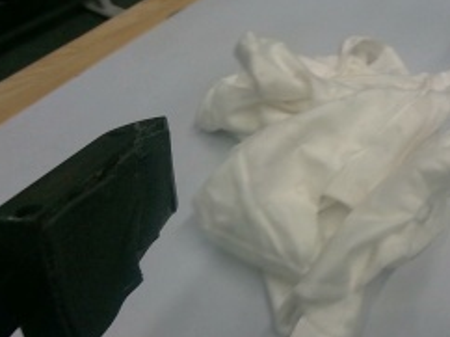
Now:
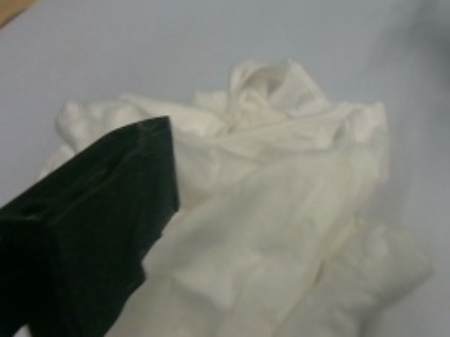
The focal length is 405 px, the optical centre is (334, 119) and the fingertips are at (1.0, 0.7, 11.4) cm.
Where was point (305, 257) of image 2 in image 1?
[393, 150]
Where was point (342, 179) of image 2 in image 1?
[423, 106]
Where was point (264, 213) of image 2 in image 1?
[365, 118]
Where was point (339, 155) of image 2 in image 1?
[421, 93]
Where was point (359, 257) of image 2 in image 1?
[434, 144]
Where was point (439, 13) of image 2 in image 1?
out of view
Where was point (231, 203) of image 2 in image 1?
[344, 106]
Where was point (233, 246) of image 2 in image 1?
[341, 136]
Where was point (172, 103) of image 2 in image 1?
[302, 55]
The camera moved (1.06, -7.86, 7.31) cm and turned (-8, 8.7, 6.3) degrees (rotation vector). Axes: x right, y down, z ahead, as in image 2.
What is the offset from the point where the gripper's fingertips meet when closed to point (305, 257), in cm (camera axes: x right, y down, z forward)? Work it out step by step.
In image 1: (393, 150)
Lens distortion: small
Without the rotation = (393, 150) rotated by (8, -8.7, -6.3) degrees = (331, 90)
Shift in y = 90 - 257 = -167 px
Pixels from centre = 90 - 119 = -29 px
Depth = (focal length · move down - pixels from centre · move ahead) / shift = (405 · (-7.86) - (-29) · 7.31) / (-167) = (-3183.3 - (-211.99)) / (-167) = -2971.31 / (-167) = 17.8 cm
Right of the camera = (x - centre x) · depth / focal length = (305 - 334) · 17.8 / 405 = -1.3 cm
Down from the camera = (y - centre y) · depth / focal length = (257 - 119) · 17.8 / 405 = 6.1 cm
Offset = (right, down, depth) - fingertips = (-1.3, 6.1, 17.8) - (1.0, 0.7, 11.4) = (-2.3, 5.4, 6.4) cm
If I closed now, would that point be between the fingertips? no
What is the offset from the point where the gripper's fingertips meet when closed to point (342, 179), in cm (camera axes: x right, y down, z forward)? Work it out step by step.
In image 1: (423, 106)
Lens distortion: small
Without the rotation = (423, 106) rotated by (8, -8.7, -6.3) degrees = (356, 43)
Shift in y = 43 - 179 = -136 px
Pixels from centre = 43 - 119 = -76 px
Depth = (focal length · move down - pixels from centre · move ahead) / shift = (405 · (-7.86) - (-76) · 7.31) / (-136) = (-3183.3 - (-555.56)) / (-136) = -2627.74 / (-136) = 19.3 cm
Right of the camera = (x - centre x) · depth / focal length = (342 - 334) · 19.3 / 405 = 0.4 cm
Down from the camera = (y - centre y) · depth / focal length = (179 - 119) · 19.3 / 405 = 2.9 cm
Offset = (right, down, depth) - fingertips = (0.4, 2.9, 19.3) - (1.0, 0.7, 11.4) = (-0.6, 2.2, 7.9) cm
If I closed now, would that point be between the fingertips? no
